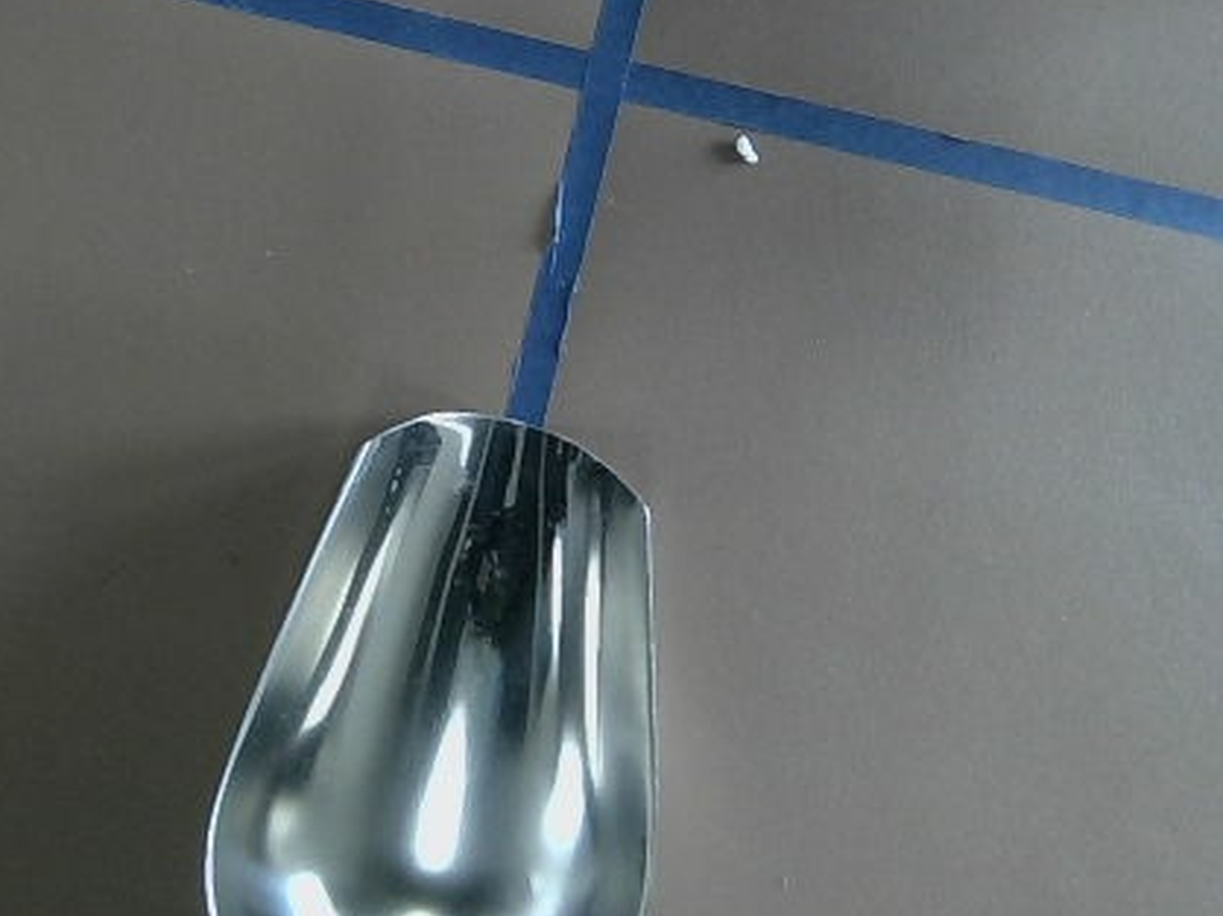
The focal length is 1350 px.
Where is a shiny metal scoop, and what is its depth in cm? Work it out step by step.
Position in the image: (434, 803)
Edges: (238, 741), (650, 761)
Apparent span = √((650 - 238)² + (761 - 741)²) = 412 px
Real span ≈ 9.6 cm
Distance = focal length × real span / apparent span = 1350 × 9.6 / 412 = 31.5 cm
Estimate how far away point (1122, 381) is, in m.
0.342
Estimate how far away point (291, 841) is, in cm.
31.1
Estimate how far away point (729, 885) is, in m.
0.339
